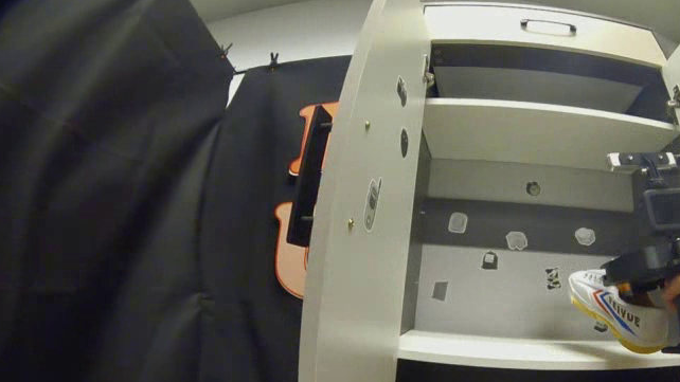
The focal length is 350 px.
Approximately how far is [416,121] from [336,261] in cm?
32.2

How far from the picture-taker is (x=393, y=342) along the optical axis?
384 millimetres

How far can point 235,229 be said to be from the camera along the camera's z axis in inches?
40.99

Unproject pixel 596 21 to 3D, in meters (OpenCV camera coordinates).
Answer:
(0.471, -0.437, 0.463)

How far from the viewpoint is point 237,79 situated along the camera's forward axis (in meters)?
1.33

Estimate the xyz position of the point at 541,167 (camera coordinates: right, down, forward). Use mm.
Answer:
(439, -76, 657)

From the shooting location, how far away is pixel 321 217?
229mm

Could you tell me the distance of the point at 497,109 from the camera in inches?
20.37

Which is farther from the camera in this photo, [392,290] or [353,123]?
[392,290]

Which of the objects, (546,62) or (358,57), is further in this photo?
(546,62)

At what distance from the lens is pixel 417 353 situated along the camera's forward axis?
39.8 centimetres

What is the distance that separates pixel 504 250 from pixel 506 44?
48.0cm

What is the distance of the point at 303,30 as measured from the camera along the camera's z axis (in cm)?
150.2

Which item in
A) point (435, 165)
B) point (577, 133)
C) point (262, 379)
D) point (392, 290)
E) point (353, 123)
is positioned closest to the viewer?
point (353, 123)

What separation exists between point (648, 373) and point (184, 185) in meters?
1.25

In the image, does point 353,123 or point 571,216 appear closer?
point 353,123

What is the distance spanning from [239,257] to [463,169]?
728 millimetres

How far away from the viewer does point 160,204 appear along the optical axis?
0.87 metres

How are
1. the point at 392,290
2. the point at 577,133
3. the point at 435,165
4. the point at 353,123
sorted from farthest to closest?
1. the point at 435,165
2. the point at 577,133
3. the point at 392,290
4. the point at 353,123

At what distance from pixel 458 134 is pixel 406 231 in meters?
0.32

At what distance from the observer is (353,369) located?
252 mm

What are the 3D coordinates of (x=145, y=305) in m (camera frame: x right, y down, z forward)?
(-0.541, 0.303, 0.756)

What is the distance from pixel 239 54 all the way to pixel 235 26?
528 millimetres
